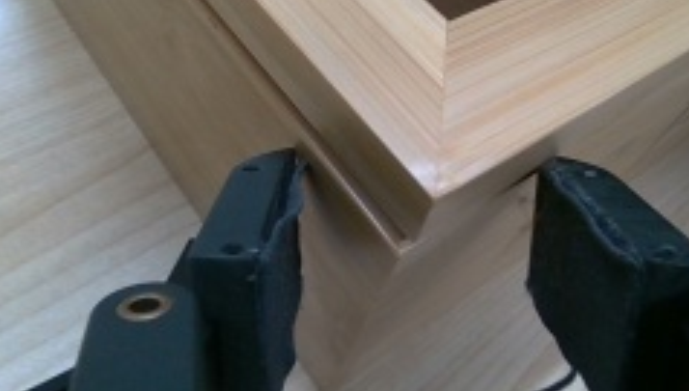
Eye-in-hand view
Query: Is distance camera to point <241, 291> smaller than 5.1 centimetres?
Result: no
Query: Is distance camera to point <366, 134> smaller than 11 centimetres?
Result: yes
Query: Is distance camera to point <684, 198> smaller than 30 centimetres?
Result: yes
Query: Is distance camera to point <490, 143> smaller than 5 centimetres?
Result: no
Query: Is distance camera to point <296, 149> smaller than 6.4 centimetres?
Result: no
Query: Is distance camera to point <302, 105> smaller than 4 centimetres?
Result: no
